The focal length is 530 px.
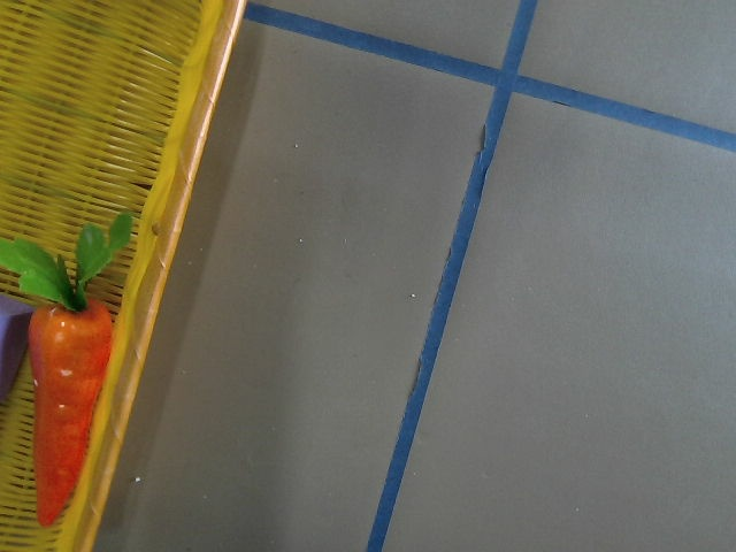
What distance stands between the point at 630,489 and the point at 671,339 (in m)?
0.101

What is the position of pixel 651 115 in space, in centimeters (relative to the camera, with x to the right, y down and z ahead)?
(17.0, -9.6, 32.1)

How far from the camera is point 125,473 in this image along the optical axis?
0.338 meters

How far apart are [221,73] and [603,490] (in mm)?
337

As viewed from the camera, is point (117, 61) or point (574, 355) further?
point (574, 355)

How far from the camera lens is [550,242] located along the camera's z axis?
328 mm

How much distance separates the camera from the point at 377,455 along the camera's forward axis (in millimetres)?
341

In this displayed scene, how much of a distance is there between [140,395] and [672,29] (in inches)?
15.47

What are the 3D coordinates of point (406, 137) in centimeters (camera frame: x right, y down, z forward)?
(2.2, -8.2, 32.0)

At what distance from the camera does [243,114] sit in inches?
12.43

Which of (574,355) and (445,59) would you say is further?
(574,355)

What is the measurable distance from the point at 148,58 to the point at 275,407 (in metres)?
0.222

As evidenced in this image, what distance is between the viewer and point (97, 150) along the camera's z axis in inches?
12.29

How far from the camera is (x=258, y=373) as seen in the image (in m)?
0.334

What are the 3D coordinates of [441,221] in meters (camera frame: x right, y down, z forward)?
(0.044, -0.032, 0.325)

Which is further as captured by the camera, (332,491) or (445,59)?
(332,491)

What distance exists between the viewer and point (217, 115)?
316 mm

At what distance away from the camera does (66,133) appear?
1.020 ft

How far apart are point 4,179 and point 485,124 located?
28.8cm

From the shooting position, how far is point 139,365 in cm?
26.8

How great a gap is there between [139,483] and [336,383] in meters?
0.142
